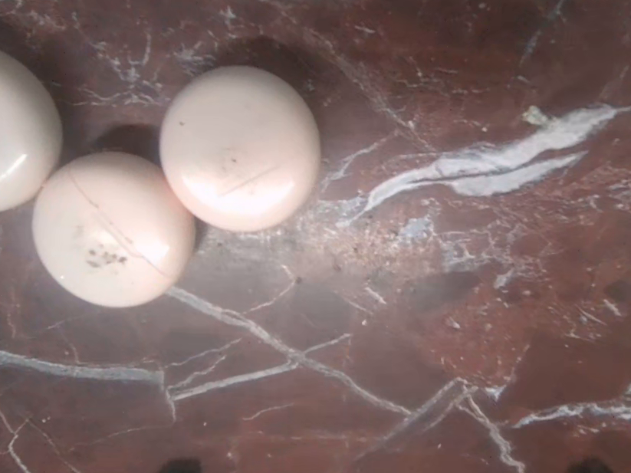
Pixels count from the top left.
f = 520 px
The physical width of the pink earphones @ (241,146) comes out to 4.8 cm.
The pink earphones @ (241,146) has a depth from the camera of 15.6 cm.
